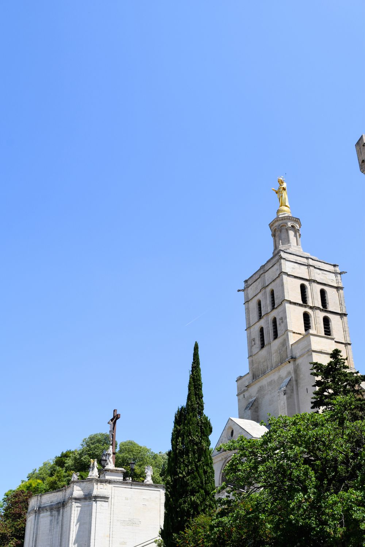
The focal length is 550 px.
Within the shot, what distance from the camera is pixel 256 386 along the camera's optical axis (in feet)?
151

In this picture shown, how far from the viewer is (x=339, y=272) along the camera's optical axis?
163 ft

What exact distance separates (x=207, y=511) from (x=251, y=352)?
27.7 m

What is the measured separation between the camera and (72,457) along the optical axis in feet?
173

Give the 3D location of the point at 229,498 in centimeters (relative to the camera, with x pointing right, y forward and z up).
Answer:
(174, 2067, -842)

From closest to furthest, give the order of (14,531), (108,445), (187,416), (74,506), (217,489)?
(217,489) < (187,416) < (74,506) < (14,531) < (108,445)

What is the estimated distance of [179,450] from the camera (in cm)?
2338

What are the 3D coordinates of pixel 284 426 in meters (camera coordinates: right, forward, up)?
(3.44, 18.53, -5.15)

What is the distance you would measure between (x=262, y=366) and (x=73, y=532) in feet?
72.9

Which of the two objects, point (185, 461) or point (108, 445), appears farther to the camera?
point (108, 445)

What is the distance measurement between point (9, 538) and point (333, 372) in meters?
27.7

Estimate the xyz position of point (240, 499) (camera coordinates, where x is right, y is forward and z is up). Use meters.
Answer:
(2.03, 19.23, -7.89)

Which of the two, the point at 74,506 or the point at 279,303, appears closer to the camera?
the point at 74,506

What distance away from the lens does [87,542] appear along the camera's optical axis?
1134 inches

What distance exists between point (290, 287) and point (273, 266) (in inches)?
126

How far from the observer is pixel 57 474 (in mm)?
50469

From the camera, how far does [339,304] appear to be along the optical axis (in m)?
47.7

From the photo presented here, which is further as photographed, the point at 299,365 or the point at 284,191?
the point at 284,191

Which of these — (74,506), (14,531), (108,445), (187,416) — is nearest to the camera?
(187,416)

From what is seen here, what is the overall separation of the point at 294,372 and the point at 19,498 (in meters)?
24.3

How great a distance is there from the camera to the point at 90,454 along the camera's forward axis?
51250mm

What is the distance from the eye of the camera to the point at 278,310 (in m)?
46.3

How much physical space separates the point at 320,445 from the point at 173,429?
27.8 feet
